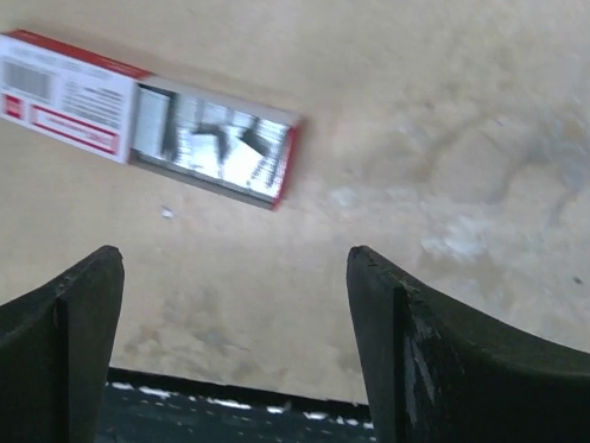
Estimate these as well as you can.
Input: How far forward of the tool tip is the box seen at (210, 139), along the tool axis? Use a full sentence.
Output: Measured along the approach axis, the fingertips are short of the box seen at (210, 139) by 0.063 metres.
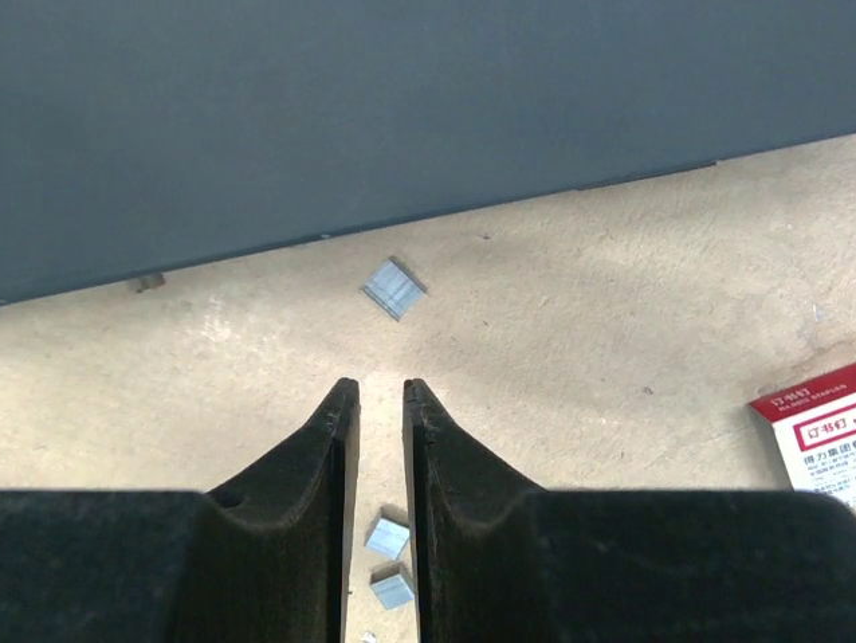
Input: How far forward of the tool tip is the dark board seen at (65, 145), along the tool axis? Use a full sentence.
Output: Measured along the approach axis, the fingertips are short of the dark board seen at (65, 145) by 0.030 metres.
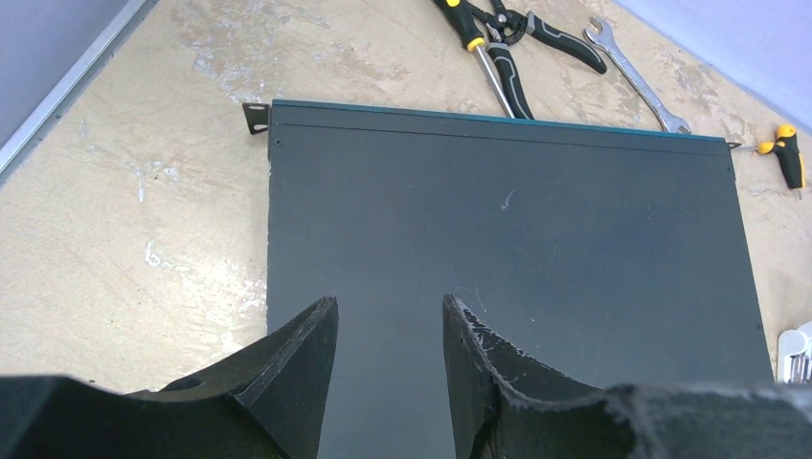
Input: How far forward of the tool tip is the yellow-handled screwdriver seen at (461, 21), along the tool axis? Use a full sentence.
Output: Measured along the approach axis, the fingertips are short of the yellow-handled screwdriver seen at (461, 21) by 0.333 metres.
